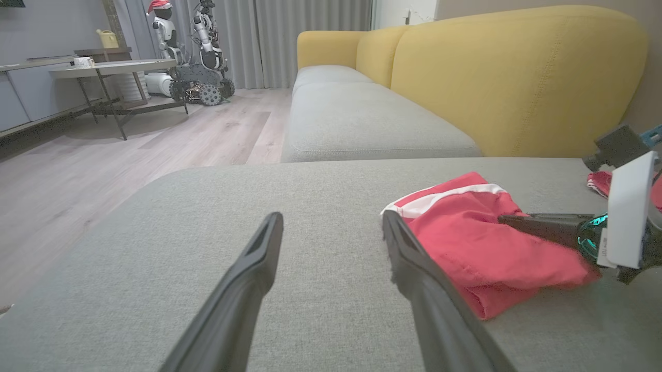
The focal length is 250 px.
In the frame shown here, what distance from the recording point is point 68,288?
246mm

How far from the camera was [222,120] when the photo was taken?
207.1 cm

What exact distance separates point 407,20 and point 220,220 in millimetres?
2396

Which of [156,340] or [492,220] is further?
[492,220]

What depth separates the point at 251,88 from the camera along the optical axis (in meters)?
3.45

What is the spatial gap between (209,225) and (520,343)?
0.34 metres

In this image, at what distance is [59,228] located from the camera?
2.952ft

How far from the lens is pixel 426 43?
109.9cm

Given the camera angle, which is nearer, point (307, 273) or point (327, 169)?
point (307, 273)

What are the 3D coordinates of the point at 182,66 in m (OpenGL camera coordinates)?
(-1.537, 1.365, -2.575)

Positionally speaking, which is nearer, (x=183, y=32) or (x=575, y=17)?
(x=575, y=17)

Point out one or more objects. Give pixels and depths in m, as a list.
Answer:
- table (108,70): 1.497 m
- garment (480,248): 0.225 m

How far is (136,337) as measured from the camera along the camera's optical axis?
20.1cm

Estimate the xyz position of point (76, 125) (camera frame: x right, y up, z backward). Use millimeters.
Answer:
(-2039, 575, -1930)

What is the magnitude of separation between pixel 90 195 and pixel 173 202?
3.627ft

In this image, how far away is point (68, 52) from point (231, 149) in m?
2.05

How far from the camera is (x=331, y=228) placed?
11.98 inches

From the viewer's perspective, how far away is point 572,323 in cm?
20.8
